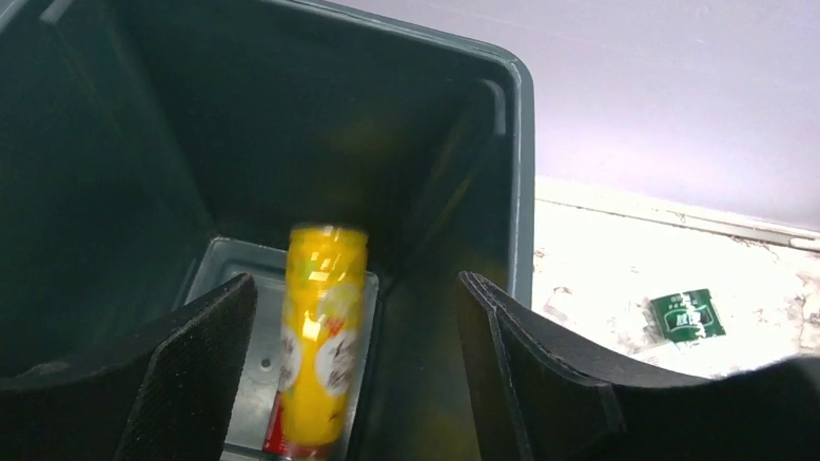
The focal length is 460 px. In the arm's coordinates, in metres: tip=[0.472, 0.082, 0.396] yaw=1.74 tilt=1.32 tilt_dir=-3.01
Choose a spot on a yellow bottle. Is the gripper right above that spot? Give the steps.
Yellow bottle: pixel (334, 334)
Going straight down, the gripper lands at: (325, 374)
Error right in the picture ~ 0.006 m
Error up in the picture ~ 0.029 m
Picture right, in the arm's axes = (cos(yaw), sin(yaw)) = (cos(1.74), sin(1.74)) = (-0.168, 0.986)
Picture up, in the arm's axes = (-sin(yaw), cos(yaw)) = (-0.986, -0.168)
Move = error right * picture right + error up * picture up = 0.006 * (-0.168, 0.986) + 0.029 * (-0.986, -0.168) = (-0.030, 0.001) m
Goal = tip + move = (0.472, 0.082) + (-0.030, 0.001) = (0.442, 0.083) m
Length of the move = sqrt((-0.030)**2 + 0.001**2) = 0.030 m
Lined up (within 0.02 m)? 0.030 >= 0.02, so no
